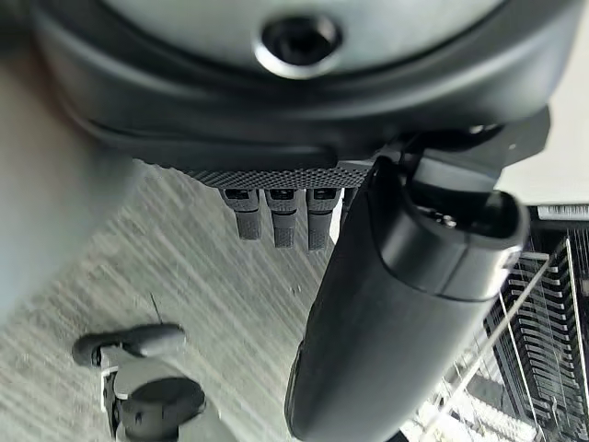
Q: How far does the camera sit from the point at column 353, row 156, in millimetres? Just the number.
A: 66
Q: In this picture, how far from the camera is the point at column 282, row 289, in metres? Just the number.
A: 0.78
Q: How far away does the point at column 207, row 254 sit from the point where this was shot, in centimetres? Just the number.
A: 66
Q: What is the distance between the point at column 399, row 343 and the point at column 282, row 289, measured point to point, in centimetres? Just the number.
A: 73
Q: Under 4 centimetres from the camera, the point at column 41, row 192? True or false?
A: False.
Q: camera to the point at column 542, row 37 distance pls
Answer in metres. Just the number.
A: 0.04
